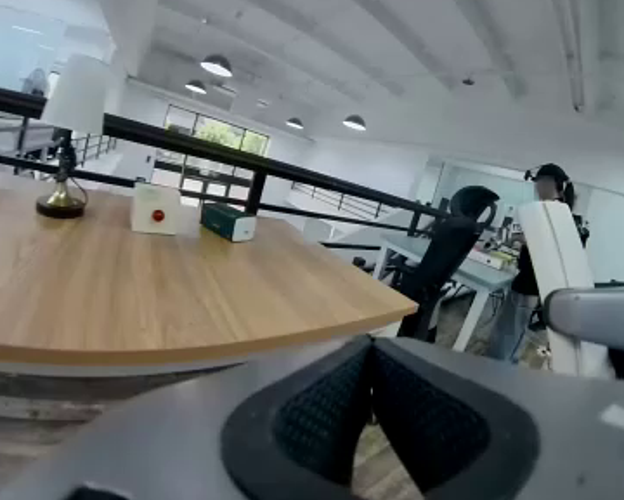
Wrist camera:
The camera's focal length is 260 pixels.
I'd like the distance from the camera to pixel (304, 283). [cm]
It's 64.7 centimetres away.

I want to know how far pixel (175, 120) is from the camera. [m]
The depth is 5.592 metres.

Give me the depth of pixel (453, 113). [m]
I'd say 4.481 metres.

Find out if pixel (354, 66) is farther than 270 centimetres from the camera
yes

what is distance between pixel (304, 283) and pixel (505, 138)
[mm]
Looks like 5292 millimetres.

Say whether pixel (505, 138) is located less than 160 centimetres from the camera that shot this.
no

